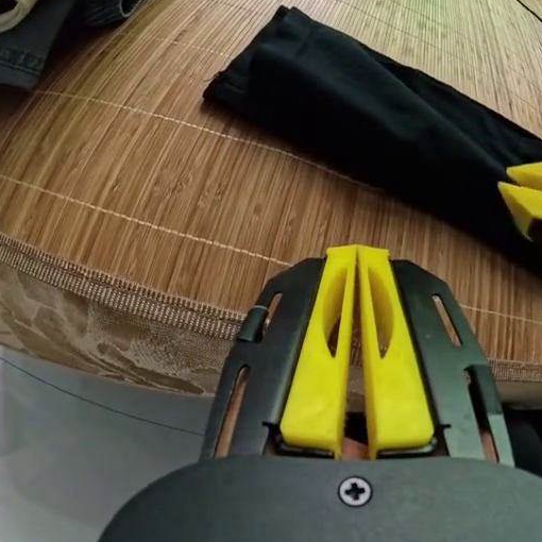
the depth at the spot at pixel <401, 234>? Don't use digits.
One hundred ninety-five millimetres.
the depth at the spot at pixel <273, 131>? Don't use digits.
One hundred ninety-seven millimetres.
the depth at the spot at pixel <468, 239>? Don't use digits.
Two hundred millimetres.
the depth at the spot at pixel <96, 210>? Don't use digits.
One hundred seventy-six millimetres.
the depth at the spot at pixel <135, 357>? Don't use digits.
One hundred ninety-six millimetres.
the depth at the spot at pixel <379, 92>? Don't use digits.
One hundred ninety-five millimetres.
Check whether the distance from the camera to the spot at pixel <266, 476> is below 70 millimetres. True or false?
True.
